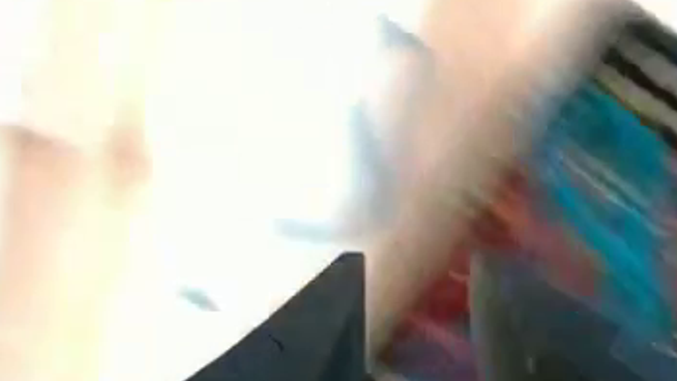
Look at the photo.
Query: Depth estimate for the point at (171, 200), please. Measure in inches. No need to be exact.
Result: Its depth is about 10 inches.
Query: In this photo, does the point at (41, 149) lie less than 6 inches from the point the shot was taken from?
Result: Nope
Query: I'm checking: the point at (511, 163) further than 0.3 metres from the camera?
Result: Nope
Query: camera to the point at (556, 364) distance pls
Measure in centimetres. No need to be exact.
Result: Roughly 7 centimetres from the viewpoint.
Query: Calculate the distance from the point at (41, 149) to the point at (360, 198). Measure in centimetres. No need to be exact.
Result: 14 centimetres
